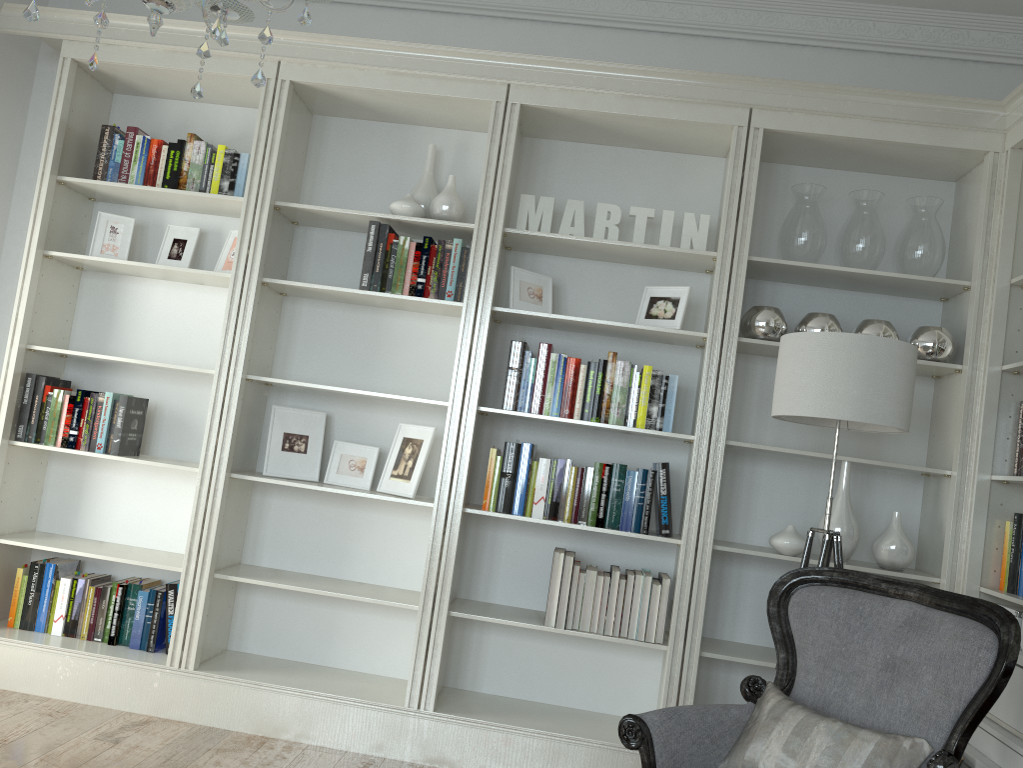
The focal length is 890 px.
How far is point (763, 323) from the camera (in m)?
3.48
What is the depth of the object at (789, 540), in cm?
344.2
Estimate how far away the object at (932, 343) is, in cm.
348.7
